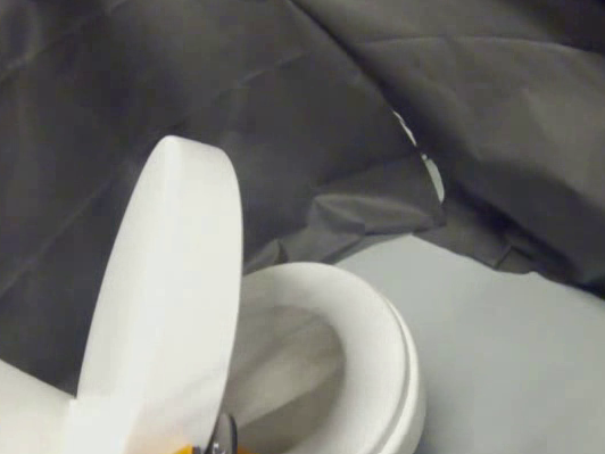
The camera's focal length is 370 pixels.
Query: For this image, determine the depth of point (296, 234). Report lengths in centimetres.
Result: ~90.0 cm.
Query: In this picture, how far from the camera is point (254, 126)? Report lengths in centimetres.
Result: ~71.7 cm.
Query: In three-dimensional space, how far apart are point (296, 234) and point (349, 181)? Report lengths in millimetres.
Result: ~202 mm.
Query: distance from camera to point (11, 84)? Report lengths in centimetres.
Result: ~46.8 cm.
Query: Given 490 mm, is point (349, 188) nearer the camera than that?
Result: No.
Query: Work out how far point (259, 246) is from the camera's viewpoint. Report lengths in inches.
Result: ~34.3 in.
